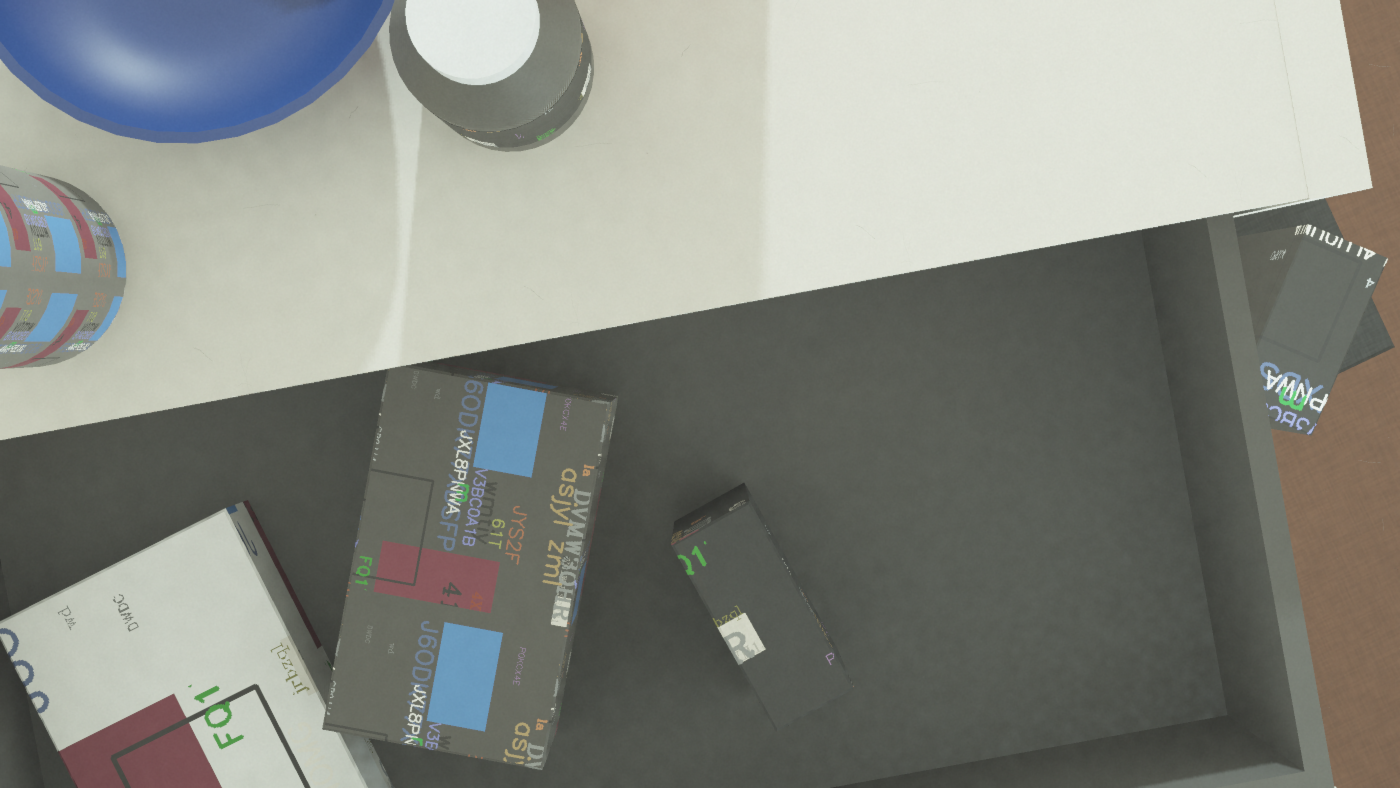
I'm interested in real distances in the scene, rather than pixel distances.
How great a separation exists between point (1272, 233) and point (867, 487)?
40.6cm

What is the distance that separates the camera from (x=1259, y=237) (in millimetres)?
1085

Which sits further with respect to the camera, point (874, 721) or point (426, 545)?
point (874, 721)

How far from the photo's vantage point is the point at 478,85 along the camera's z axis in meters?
0.513

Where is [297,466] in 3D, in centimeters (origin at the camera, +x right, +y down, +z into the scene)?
(-13.8, 2.5, 74.2)

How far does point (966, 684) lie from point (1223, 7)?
0.846ft

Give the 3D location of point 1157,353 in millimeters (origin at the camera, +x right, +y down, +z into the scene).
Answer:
(157, -14, 740)

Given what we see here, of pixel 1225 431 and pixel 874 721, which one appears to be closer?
pixel 1225 431

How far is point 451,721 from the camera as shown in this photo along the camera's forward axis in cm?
67.6

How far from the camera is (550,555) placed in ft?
2.212

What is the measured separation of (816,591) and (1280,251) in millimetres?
398

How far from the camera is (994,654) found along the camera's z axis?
743mm

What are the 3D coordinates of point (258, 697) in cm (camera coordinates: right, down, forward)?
(-14.5, 9.9, 70.7)

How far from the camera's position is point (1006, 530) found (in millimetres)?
742

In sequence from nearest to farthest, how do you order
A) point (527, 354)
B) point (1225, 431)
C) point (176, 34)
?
point (176, 34) < point (1225, 431) < point (527, 354)

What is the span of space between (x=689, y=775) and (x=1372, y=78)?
4.369 ft

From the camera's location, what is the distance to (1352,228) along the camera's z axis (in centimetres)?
187.4

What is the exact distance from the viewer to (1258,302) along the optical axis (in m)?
1.032

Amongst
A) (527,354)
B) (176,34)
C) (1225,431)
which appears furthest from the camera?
(527,354)

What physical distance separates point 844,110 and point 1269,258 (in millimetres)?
505

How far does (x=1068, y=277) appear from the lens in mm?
739

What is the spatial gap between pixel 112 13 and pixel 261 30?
0.135ft
